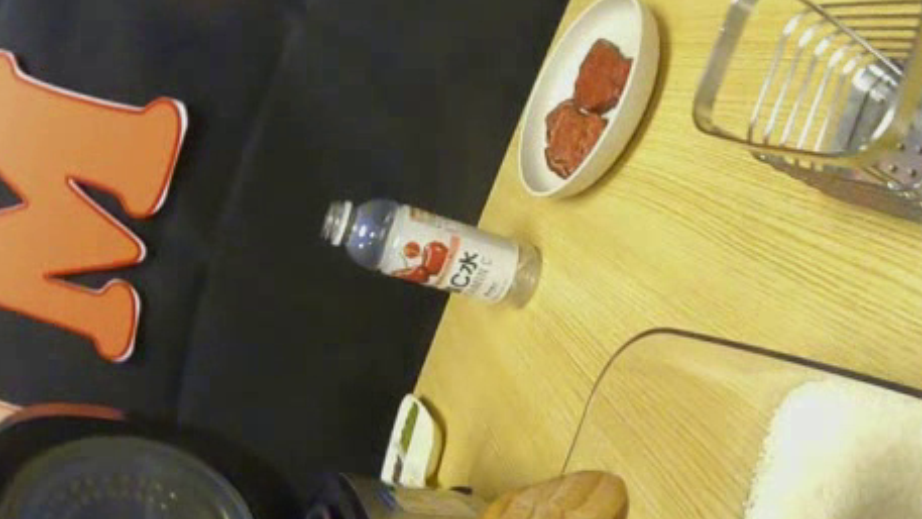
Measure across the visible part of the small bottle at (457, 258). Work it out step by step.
True span ≈ 18.7 cm
Edges: (325, 219), (534, 282)
Apparent span = √((534 − 325)² + (282 − 219)²) = 218 px
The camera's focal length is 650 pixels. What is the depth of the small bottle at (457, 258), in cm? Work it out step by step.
Distance from the camera = focal length × true span / apparent span = 650 × 18.7 / 218 = 55.8 cm
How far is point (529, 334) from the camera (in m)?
0.586
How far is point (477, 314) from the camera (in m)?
0.724
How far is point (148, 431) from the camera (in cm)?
34.8
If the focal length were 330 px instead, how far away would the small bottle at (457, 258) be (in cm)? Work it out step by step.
Distance from the camera = focal length × true span / apparent span = 330 × 18.7 / 218 = 28.3 cm
